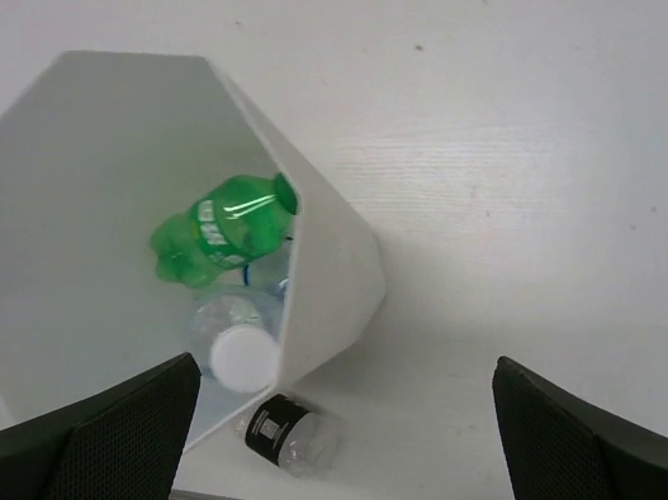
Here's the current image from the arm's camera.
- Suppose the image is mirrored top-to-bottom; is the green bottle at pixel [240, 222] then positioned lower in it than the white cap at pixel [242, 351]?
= yes
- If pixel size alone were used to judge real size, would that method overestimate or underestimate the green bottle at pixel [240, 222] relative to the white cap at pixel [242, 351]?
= underestimate
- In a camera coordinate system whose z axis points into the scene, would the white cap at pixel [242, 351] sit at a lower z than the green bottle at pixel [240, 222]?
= yes
